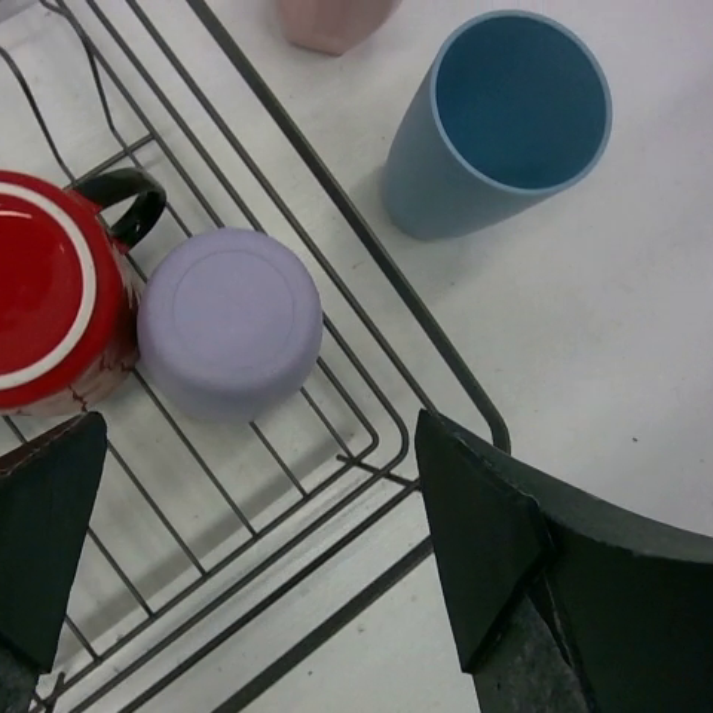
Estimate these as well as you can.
gripper aperture needed for the lavender tumbler in mm?
Answer: 59 mm.
In the real world, how long is the light blue cup at pixel (x=507, y=122) in mm?
Answer: 103 mm.
How much is the width of the light blue cup at pixel (x=507, y=122) in mm?
Answer: 72 mm.
I need to know which of the lavender tumbler and the light blue cup at pixel (x=507, y=122) is farther from the camera.
Answer: The light blue cup.
